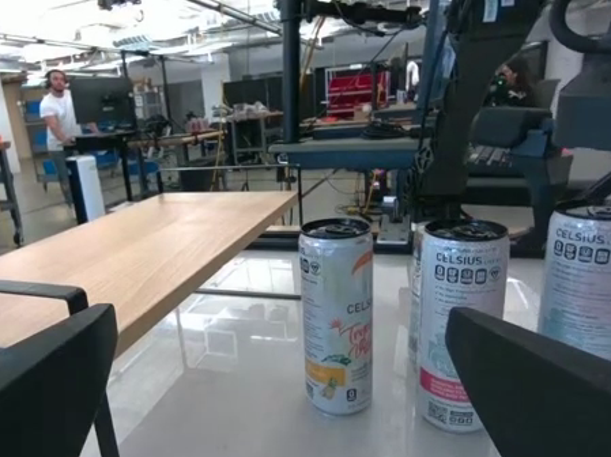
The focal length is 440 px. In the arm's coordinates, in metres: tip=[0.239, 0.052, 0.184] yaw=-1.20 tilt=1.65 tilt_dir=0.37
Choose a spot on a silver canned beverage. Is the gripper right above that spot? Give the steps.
Silver canned beverage: pixel (600, 231)
Where the gripper would land: below the picture
Gap right in the picture ≈ 0.217 m
Gap up in the picture ≈ 0.173 m
Picture right, in the arm's axes = (cos(yaw), sin(yaw)) = (cos(-1.20), sin(-1.20)) = (0.362, -0.932)
Picture up, in the arm's axes = (-sin(yaw), cos(yaw)) = (0.932, 0.362)
Move = gap right × picture right + gap up × picture up = 0.217 × (0.362, -0.932) + 0.173 × (0.932, 0.362) = (0.240, -0.140) m
Target = tip + move = (0.239, 0.052) + (0.240, -0.140) = (0.479, -0.088) m
Length of the move = √(0.240² + (-0.140)²) = 0.278 m
Lined up (within 0.02 m)? 0.278 ≥ 0.02, so no
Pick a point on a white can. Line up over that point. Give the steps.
White can: pixel (335, 238)
Where the gripper would land: below the picture
Gap right in the picture ≈ 0.054 m
Gap up in the picture ≈ 0.215 m
Picture right, in the arm's axes = (cos(yaw), sin(yaw)) = (cos(-1.20), sin(-1.20)) = (0.362, -0.932)
Picture up, in the arm's axes = (-sin(yaw), cos(yaw)) = (0.932, 0.362)
Move = gap right × picture right + gap up × picture up = 0.054 × (0.362, -0.932) + 0.215 × (0.932, 0.362) = (0.220, 0.028) m
Target = tip + move = (0.239, 0.052) + (0.220, 0.028) = (0.459, 0.080) m
Length of the move = √(0.220² + 0.028²) = 0.222 m
Already lined up (within 0.02 m)? 0.222 ≥ 0.02, so no
